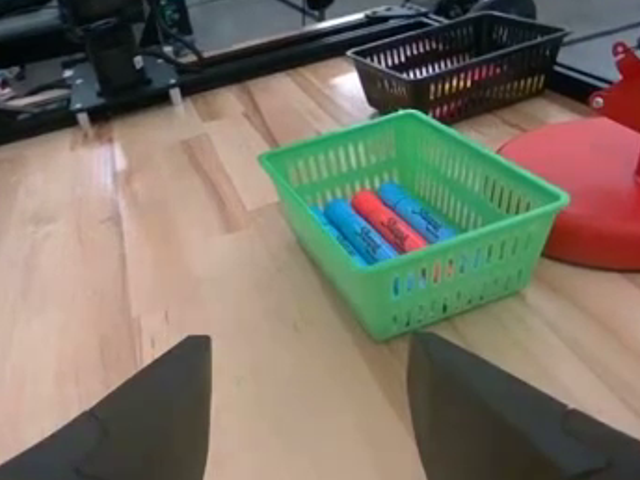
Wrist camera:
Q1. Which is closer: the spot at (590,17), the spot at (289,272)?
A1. The spot at (289,272), it seems.

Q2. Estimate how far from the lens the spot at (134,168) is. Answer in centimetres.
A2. 54 cm or so.

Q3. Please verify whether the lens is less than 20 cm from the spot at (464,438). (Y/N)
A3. Y.

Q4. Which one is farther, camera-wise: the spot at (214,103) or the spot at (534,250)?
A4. I'd go with the spot at (214,103).

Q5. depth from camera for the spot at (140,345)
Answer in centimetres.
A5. Looks like 33 cm.

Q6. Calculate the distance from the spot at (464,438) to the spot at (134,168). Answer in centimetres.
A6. Straight line: 51 cm.

